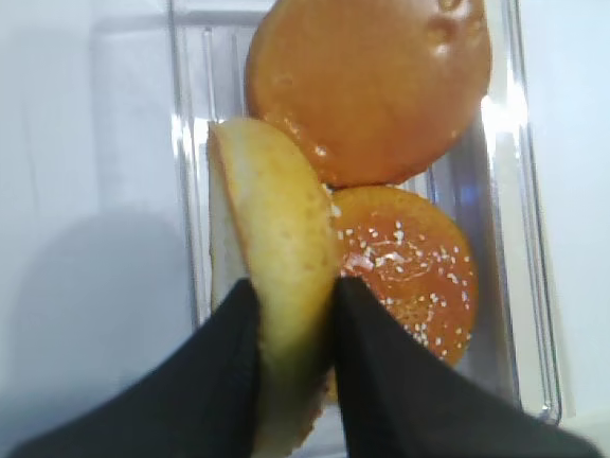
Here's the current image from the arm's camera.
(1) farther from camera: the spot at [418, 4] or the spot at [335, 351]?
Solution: The spot at [418, 4]
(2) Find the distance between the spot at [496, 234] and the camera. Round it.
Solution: 22 centimetres
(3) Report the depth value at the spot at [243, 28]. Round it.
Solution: 23 centimetres
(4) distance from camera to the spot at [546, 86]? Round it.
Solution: 26 centimetres
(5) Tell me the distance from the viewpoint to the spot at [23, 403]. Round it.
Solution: 21 centimetres
